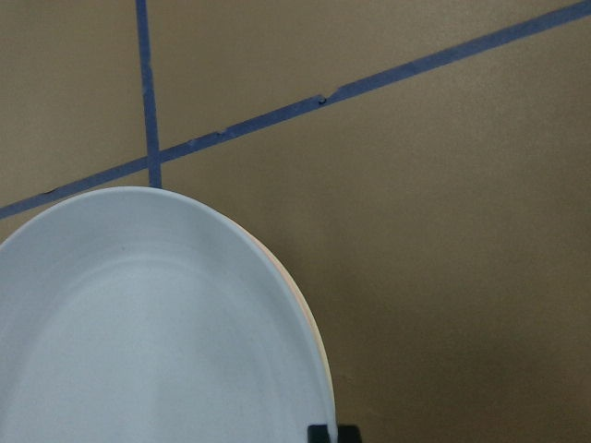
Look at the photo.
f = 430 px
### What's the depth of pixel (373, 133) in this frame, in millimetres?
256 millimetres

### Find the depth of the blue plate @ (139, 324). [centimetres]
22.0 centimetres

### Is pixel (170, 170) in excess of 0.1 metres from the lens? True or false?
true

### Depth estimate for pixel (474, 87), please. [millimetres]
243 millimetres

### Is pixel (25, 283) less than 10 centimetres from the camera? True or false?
false

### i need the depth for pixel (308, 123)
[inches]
10.7 inches

